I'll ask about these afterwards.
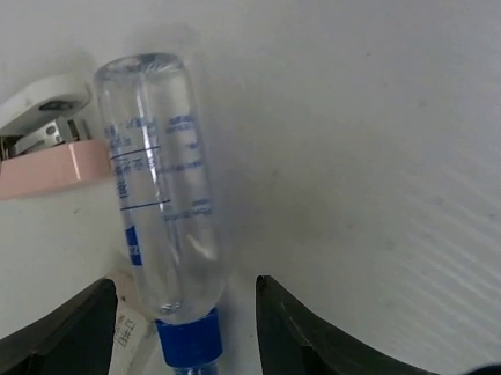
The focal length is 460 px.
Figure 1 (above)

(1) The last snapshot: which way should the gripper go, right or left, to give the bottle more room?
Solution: Right.
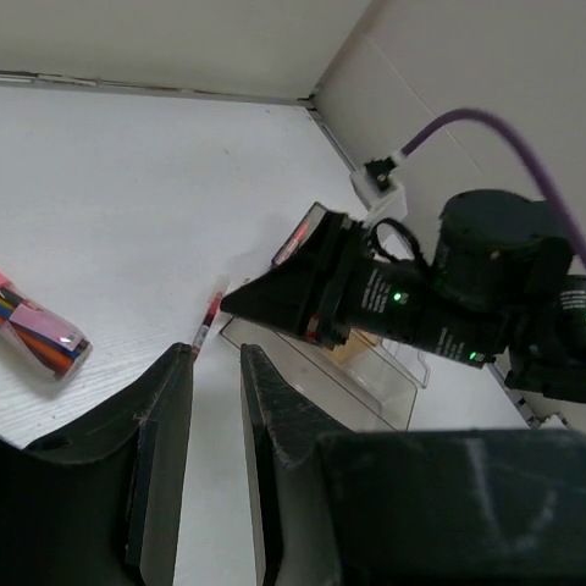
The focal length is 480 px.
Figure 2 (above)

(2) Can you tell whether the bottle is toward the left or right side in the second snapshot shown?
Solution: Left.
